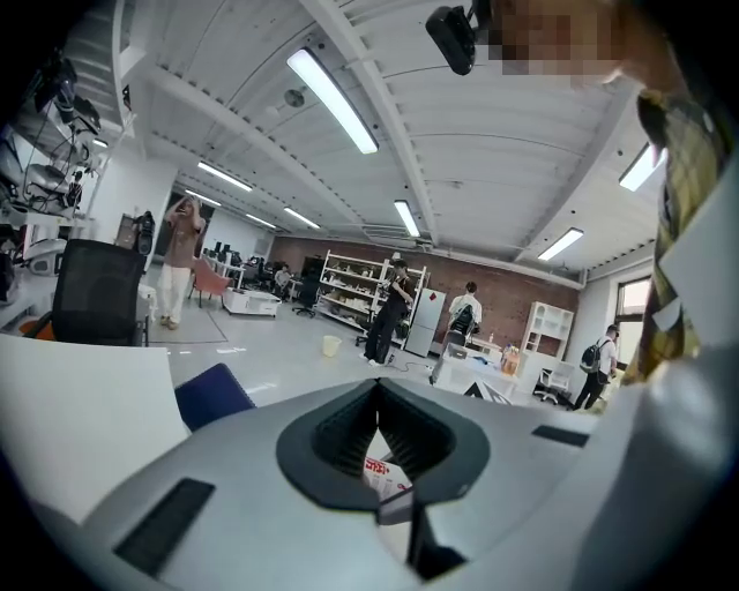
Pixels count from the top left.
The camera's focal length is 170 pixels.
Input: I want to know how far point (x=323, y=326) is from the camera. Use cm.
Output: That's 394.6 centimetres.
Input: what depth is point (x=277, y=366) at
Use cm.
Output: Roughly 173.5 centimetres.
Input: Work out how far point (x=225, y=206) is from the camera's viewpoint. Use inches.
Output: 146.9 inches.
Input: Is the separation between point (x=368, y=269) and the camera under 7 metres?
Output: yes
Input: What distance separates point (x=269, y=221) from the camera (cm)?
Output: About 446.3 centimetres.
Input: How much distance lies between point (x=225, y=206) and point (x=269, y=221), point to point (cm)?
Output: They're about 137.7 centimetres apart.
